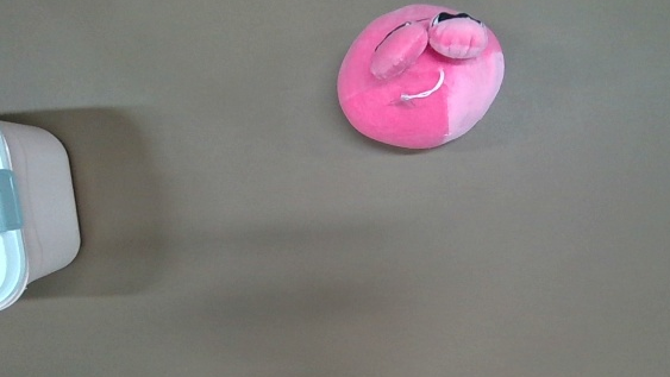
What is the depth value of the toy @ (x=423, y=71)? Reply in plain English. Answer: Maybe 451 mm.
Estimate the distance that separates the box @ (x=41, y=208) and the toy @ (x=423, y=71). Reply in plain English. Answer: Estimated: 490 mm.
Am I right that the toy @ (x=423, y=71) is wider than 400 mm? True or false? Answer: false
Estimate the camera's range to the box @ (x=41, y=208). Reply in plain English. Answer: The box @ (x=41, y=208) sits about 561 mm away.
